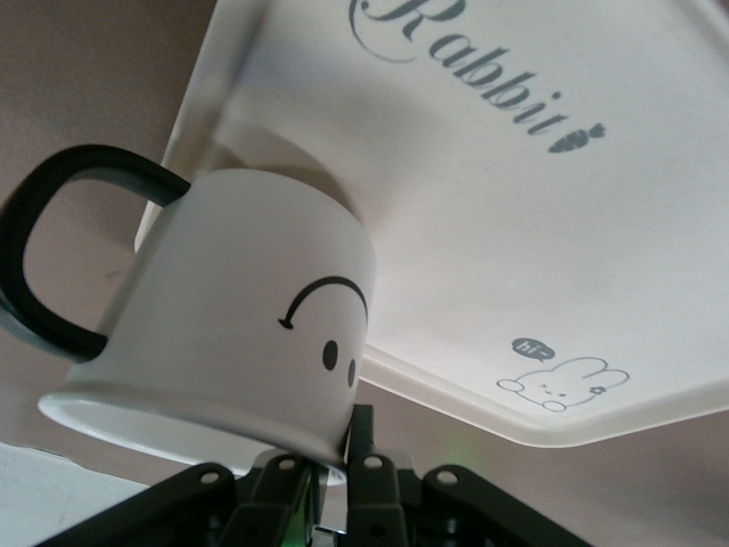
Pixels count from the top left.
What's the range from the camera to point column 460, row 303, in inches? Point column 460, row 303 sits about 8.6 in away.
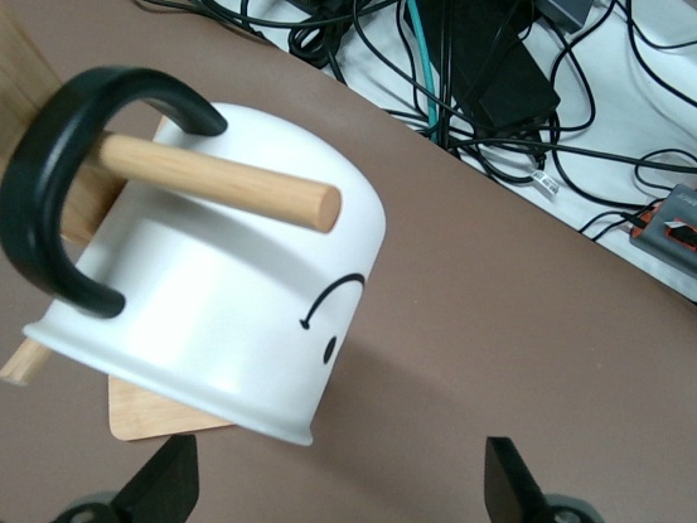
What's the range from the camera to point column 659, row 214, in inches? Point column 659, row 214 sits about 17.9 in away.
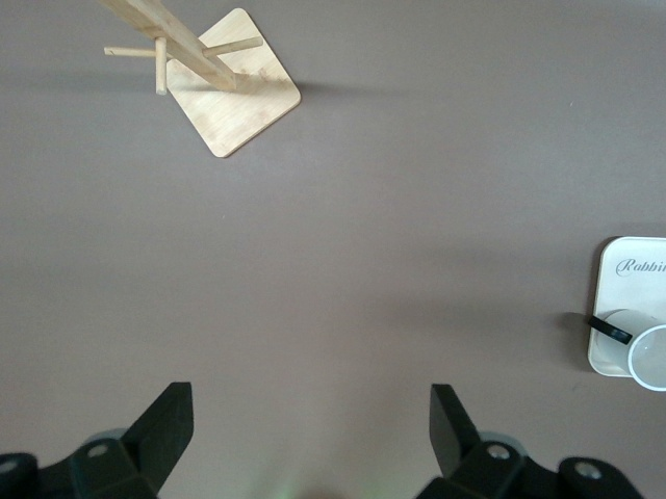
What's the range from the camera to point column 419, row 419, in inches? Point column 419, row 419 sits about 26.3 in away.
